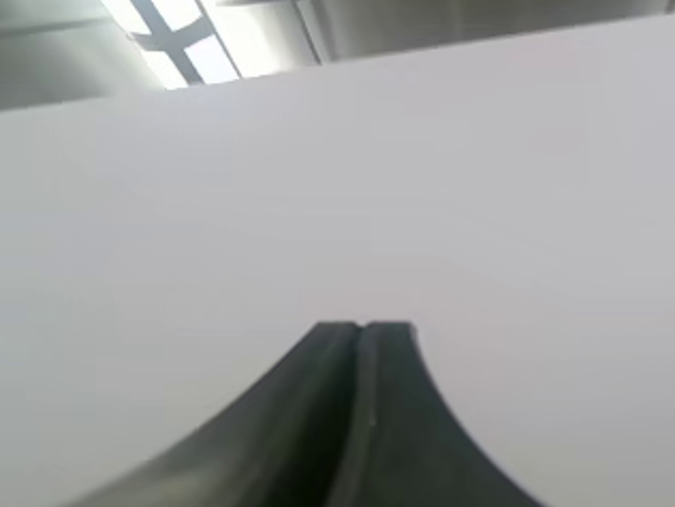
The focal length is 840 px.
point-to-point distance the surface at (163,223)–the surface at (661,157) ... 367 millimeters.
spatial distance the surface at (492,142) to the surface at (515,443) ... 215 millimeters.
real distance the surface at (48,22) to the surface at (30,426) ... 2266 millimeters.
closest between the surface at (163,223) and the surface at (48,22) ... The surface at (163,223).
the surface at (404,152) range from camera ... 619 millimeters.
